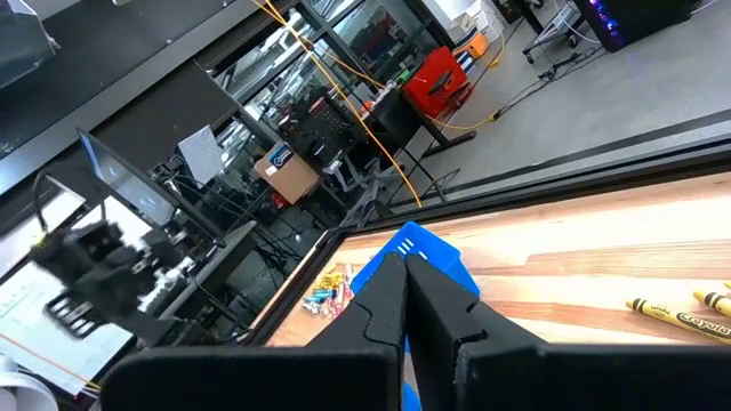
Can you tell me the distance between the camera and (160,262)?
493 mm

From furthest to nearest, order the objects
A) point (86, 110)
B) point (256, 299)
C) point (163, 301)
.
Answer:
point (256, 299)
point (86, 110)
point (163, 301)

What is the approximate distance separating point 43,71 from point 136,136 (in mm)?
698

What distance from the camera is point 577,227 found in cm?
33.8

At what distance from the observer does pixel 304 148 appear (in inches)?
92.78

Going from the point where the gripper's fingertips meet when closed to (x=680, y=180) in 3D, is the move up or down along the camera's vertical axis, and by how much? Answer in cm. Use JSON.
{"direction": "up", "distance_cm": 3.8}

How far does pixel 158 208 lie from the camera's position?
4.066ft

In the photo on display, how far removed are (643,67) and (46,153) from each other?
153.11 inches

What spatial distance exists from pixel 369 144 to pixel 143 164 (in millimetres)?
1820

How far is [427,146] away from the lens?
12.475ft

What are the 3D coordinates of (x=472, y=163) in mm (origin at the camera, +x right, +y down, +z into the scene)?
(746, -308, 2780)

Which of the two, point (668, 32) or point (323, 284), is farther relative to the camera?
point (668, 32)

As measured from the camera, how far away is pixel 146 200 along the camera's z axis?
1.231 metres

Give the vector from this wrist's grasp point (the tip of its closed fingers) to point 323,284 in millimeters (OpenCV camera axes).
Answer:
(-104, 135, 601)

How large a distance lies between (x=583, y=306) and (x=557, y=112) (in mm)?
2446

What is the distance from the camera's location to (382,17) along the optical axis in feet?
15.083

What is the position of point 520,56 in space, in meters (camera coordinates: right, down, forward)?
(1.526, -1.537, 3.814)

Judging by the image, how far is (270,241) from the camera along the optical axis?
3604 mm

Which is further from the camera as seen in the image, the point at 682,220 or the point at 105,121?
the point at 105,121

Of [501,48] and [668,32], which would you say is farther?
[501,48]

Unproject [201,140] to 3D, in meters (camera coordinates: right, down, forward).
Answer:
(-1.382, -0.515, 2.975)

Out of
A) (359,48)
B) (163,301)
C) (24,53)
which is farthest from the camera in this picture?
(359,48)

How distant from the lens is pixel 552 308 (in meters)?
0.296

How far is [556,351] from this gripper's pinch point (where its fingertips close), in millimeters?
74

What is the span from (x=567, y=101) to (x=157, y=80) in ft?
10.171

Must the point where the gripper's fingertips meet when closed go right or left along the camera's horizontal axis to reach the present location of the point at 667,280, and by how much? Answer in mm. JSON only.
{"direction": "right", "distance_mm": 186}

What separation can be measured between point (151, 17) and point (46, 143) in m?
1.278
